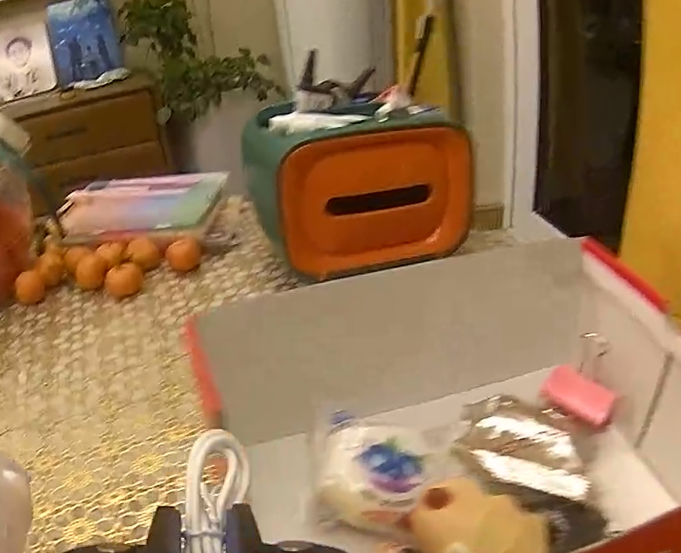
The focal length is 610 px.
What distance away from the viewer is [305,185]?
520 mm

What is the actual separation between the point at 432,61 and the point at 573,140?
0.460 meters

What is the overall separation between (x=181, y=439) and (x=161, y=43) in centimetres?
161.8

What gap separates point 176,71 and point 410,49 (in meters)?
0.662

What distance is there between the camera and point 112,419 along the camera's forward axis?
42.7 centimetres

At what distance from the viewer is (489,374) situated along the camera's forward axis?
1.453 ft

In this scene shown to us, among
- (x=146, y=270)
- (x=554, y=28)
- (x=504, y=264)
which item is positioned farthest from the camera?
(x=554, y=28)

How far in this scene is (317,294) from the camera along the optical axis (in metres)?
0.364

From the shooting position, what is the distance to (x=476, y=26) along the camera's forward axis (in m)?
1.549

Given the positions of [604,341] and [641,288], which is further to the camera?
[604,341]

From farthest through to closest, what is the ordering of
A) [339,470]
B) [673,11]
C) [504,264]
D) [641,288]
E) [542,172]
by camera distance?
[542,172]
[673,11]
[504,264]
[641,288]
[339,470]

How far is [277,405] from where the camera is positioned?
15.31 inches

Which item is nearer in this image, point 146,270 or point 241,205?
point 146,270

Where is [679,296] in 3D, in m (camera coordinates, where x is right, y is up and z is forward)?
(0.311, -0.005, 0.505)

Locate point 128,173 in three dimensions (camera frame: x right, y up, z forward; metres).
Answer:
(-0.585, 0.304, 1.672)

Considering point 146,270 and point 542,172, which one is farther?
point 542,172

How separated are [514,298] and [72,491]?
32.7cm

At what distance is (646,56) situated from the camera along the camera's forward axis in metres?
0.497

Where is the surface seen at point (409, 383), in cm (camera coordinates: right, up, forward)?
(4.8, -7.2, 41.9)

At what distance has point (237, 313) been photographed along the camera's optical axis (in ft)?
1.146

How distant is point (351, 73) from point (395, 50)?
17.8 centimetres

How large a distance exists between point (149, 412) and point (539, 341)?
0.295 meters

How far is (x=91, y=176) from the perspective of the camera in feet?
5.389
